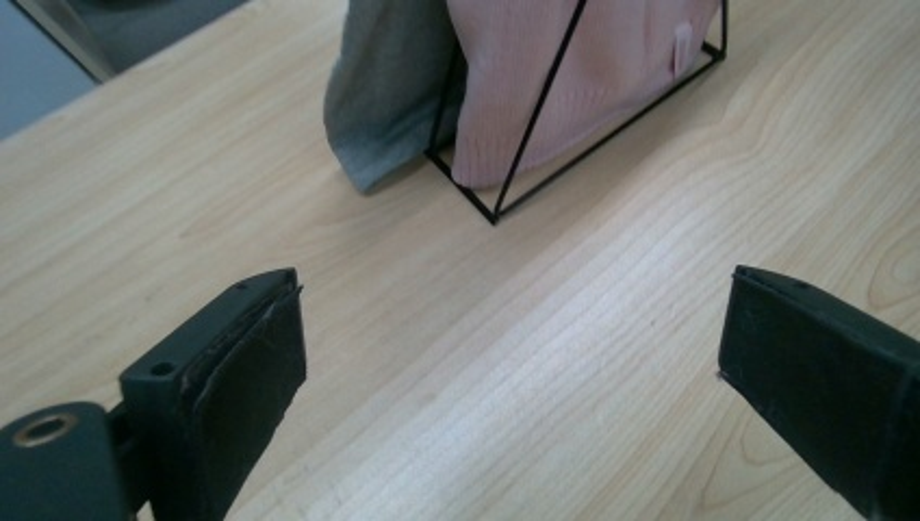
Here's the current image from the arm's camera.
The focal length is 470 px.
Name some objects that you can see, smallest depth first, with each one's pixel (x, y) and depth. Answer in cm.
- pink cloth: [621, 55], 23.0 cm
- gray cloth: [382, 94], 25.7 cm

